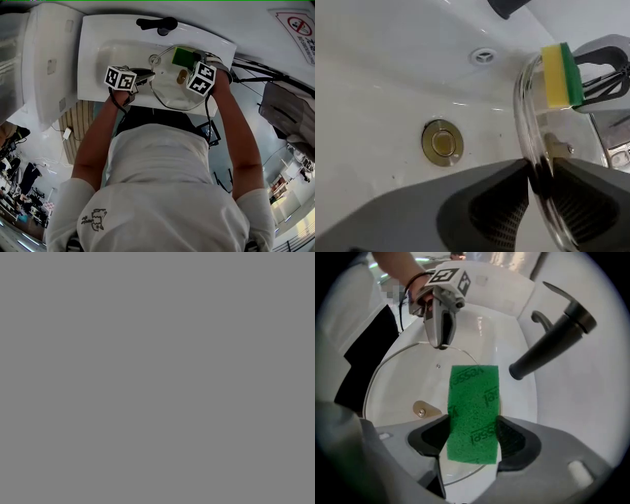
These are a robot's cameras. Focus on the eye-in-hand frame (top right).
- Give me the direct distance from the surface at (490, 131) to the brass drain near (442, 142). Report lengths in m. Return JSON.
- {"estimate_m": 0.086}
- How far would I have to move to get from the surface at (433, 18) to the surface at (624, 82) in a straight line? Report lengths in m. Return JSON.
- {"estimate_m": 0.244}
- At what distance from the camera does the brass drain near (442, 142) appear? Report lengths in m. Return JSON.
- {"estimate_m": 0.221}
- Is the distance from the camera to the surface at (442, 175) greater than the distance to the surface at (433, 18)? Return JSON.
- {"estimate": true}
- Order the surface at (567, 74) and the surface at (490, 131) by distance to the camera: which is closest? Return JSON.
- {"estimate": "surface at (567, 74)"}
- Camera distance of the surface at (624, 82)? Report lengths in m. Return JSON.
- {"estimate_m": 0.136}
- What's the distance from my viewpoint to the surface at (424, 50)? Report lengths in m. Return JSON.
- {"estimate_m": 0.152}
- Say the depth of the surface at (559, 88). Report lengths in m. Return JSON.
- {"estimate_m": 0.143}
